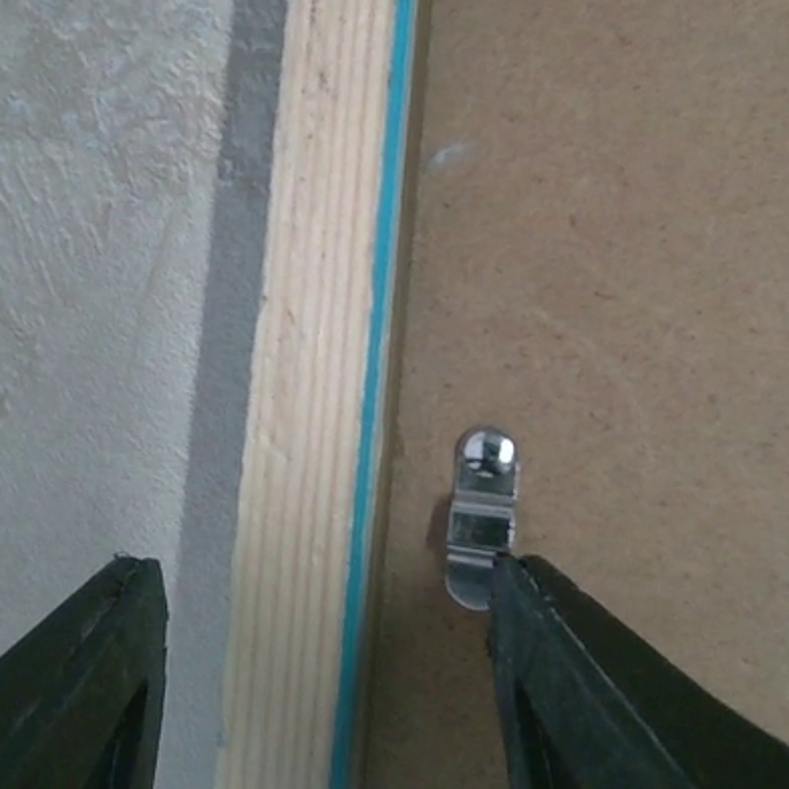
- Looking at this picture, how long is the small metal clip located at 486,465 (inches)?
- 0.9 in
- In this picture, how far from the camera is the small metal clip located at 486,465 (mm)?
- 99 mm
